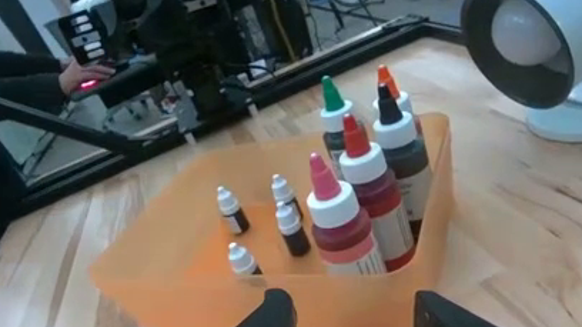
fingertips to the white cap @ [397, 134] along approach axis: 20.9cm.
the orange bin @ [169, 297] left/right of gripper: Left.
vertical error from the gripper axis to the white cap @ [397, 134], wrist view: 0.6cm up.
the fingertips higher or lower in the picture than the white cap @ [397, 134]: Lower.
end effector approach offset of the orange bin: 18.7cm.
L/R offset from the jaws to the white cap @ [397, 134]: 4.5cm right.
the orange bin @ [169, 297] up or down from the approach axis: Down.
